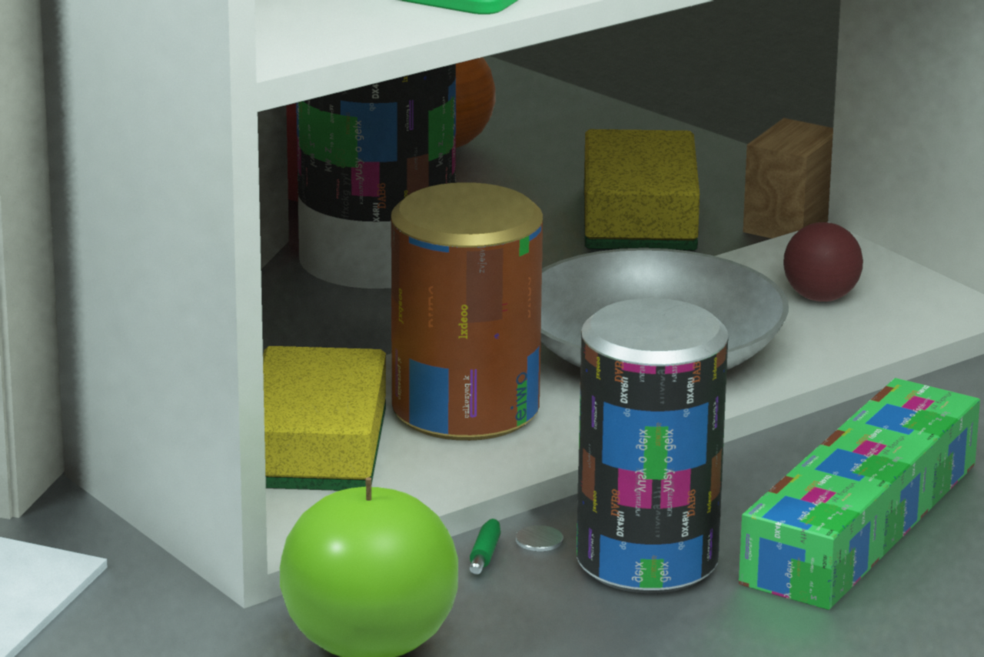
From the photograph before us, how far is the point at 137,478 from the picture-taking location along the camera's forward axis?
151.9cm

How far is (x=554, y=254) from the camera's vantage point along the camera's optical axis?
183.6cm

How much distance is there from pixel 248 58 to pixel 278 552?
0.250 metres

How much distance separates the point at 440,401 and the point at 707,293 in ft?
0.671

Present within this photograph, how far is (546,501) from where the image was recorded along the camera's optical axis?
5.115 ft

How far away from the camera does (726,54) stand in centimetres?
475.7

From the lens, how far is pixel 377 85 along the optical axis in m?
1.740

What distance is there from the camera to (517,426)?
1.596 m

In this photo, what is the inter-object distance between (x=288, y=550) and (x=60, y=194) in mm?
222

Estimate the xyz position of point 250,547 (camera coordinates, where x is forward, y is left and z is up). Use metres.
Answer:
(1.455, 0.108, -0.098)

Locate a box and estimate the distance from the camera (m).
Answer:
(858, 493), 1.491 m

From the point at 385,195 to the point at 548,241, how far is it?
0.126 metres

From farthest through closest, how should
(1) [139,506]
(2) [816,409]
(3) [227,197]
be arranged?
(2) [816,409] > (1) [139,506] > (3) [227,197]

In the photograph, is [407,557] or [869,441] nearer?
[407,557]

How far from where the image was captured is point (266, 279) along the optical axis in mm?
1800

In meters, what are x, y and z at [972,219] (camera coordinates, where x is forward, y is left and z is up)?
(1.751, -0.260, 0.059)

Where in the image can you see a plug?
[484,545]

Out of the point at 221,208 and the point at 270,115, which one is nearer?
the point at 221,208

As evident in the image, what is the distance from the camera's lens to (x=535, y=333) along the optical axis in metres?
1.588
